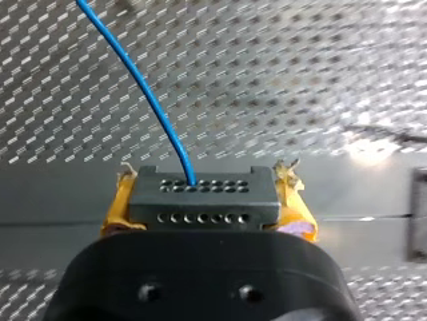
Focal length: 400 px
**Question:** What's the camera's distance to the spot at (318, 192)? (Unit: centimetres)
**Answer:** Estimated at 42.6 centimeters.

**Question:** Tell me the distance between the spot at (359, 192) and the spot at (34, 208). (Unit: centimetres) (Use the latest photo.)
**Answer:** I'd say 34.8 centimeters.

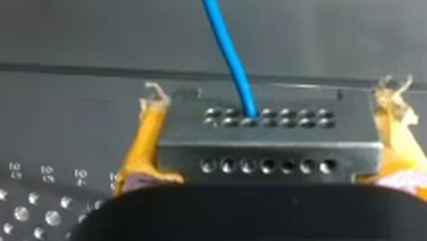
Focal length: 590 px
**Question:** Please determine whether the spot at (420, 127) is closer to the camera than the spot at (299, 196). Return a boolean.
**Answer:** false

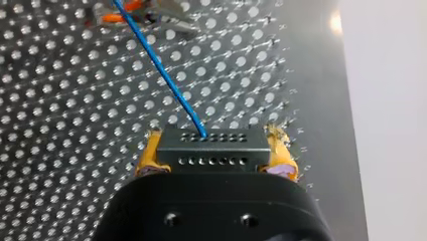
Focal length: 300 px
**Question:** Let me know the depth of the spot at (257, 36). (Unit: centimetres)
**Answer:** Roughly 31.3 centimeters from the viewpoint.

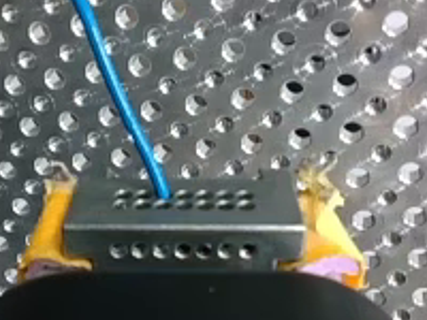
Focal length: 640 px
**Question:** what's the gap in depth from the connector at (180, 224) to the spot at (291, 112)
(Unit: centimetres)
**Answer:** My estimate is 17.4 centimeters.

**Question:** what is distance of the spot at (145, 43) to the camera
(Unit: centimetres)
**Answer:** Depth: 28.5 centimeters.

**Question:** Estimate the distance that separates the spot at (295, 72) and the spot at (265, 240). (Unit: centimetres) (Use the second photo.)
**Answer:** It's about 17.7 centimeters.

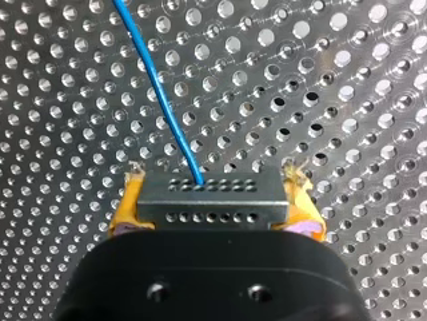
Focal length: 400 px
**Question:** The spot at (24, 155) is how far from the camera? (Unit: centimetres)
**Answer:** The camera is 35.0 centimeters from the spot at (24, 155).

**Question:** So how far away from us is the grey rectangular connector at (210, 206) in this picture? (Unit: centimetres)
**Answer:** Depth: 11.0 centimeters.

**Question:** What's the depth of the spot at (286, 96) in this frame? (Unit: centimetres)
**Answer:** Somewhere near 27.3 centimeters.

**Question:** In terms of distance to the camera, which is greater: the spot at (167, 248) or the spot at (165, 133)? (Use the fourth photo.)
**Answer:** It would be the spot at (165, 133).

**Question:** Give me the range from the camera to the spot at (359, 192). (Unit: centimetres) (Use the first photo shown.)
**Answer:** It's 42.5 centimeters away.

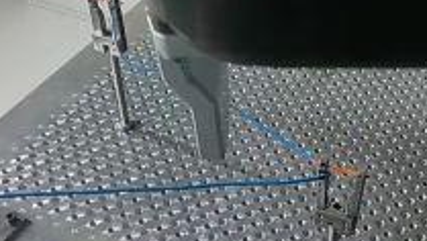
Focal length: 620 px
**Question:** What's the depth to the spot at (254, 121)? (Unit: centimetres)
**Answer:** Depth: 69.0 centimeters.

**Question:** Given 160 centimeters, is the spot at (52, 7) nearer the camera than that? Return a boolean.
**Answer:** false

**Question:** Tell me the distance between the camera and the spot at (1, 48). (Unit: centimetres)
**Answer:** Approximately 206.9 centimeters.

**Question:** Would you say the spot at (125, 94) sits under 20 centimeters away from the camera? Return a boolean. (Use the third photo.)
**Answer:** false

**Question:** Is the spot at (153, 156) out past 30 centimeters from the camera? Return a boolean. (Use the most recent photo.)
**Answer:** true

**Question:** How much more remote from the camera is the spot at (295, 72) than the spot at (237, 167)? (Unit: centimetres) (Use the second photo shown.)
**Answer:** About 13.8 centimeters further away.

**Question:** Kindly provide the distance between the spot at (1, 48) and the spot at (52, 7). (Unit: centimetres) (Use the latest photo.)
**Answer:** It's about 23.5 centimeters.

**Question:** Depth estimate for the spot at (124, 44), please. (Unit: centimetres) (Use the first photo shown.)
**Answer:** Depth: 41.1 centimeters.

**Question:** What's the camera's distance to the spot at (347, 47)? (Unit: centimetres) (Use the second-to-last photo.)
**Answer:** Close to 25.1 centimeters.

